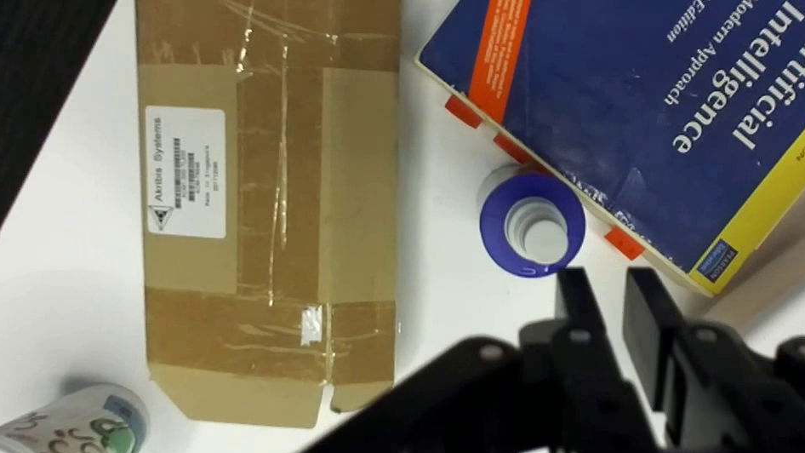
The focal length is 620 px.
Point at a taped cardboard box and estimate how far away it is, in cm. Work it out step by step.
Location: (268, 24)
Edges: (144, 179), (396, 179)
Apparent size = 396 − 144 = 252 px
True size ≈ 14.8 cm
Depth = focal length × true size ÷ apparent size = 620 × 14.8 ÷ 252 = 36.4 cm
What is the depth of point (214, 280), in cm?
37.1
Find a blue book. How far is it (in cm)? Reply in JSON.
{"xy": [642, 49], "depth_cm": 38.3}
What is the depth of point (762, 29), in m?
0.384
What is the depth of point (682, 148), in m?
0.395
